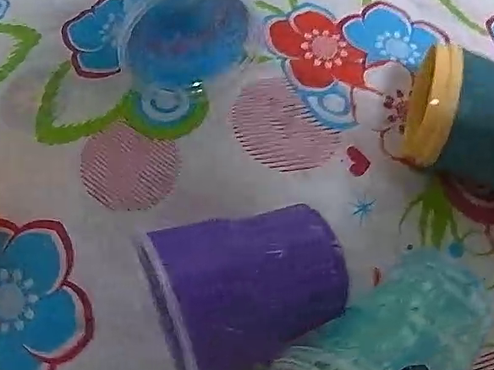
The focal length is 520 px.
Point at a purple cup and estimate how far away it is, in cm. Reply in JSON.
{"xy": [238, 289], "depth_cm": 18.0}
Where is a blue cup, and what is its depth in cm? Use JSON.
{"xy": [186, 29], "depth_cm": 30.1}
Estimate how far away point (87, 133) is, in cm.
28.8
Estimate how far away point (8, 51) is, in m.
0.321
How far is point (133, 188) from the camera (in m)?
0.271
